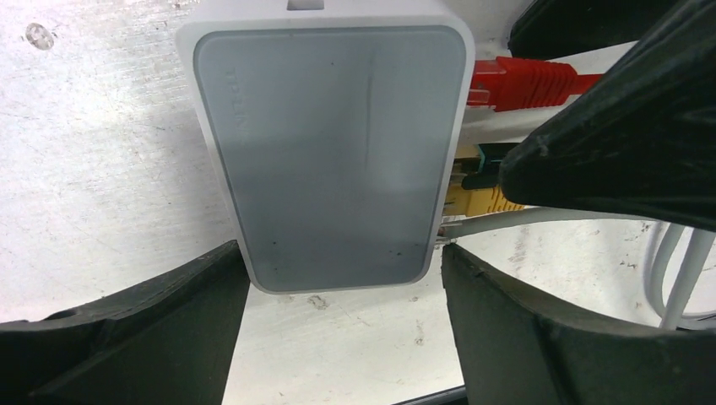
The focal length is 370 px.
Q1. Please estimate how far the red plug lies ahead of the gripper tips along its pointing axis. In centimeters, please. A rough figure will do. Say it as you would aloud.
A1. One centimetre.

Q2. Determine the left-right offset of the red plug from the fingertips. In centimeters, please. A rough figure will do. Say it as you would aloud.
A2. Right five centimetres.

